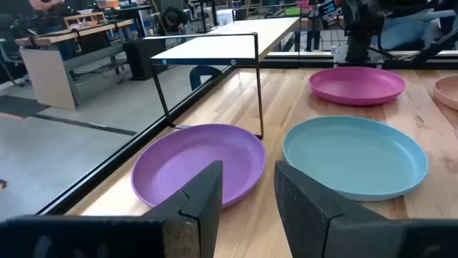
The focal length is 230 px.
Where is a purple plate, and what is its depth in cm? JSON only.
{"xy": [201, 144], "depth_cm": 41.0}
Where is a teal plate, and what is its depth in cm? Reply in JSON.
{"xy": [351, 151], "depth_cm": 35.4}
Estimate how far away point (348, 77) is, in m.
0.596
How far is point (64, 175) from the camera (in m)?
1.792
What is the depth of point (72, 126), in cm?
249.9
